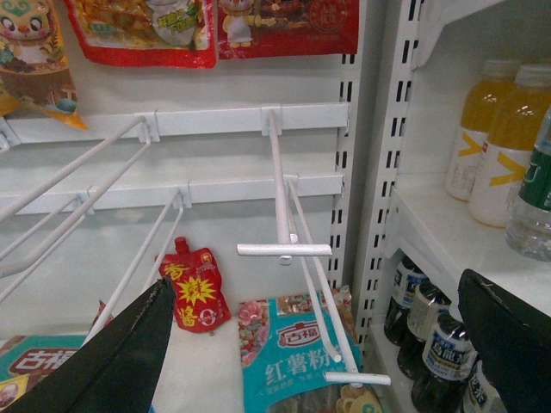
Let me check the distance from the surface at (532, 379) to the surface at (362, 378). about 5 inches
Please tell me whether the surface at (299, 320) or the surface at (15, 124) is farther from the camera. the surface at (299, 320)
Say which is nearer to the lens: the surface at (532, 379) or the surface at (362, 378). the surface at (532, 379)
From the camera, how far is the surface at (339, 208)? about 22 inches
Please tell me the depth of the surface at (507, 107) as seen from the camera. about 15 inches
